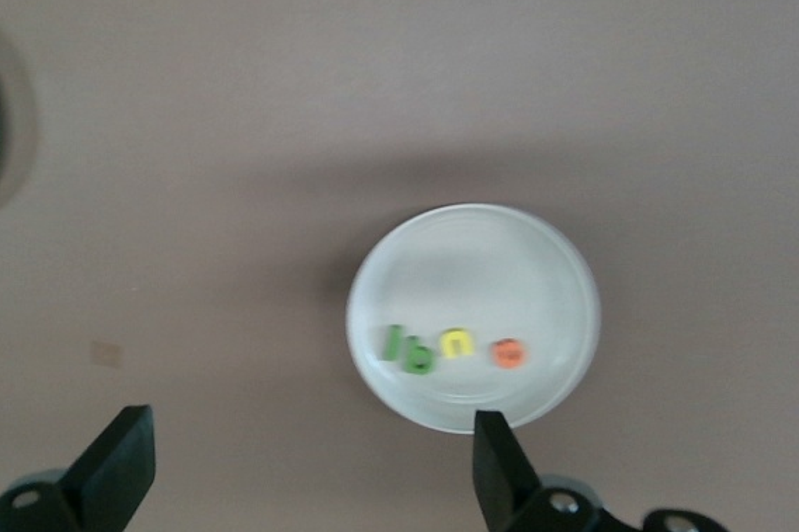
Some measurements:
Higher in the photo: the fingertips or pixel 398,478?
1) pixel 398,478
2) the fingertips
2) the fingertips
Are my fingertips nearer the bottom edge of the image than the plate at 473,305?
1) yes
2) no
1) yes
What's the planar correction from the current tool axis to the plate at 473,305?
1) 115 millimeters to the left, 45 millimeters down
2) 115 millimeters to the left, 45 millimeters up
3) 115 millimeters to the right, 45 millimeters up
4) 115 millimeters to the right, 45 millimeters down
4) 115 millimeters to the right, 45 millimeters down
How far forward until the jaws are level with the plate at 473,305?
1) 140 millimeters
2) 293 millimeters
2) 293 millimeters
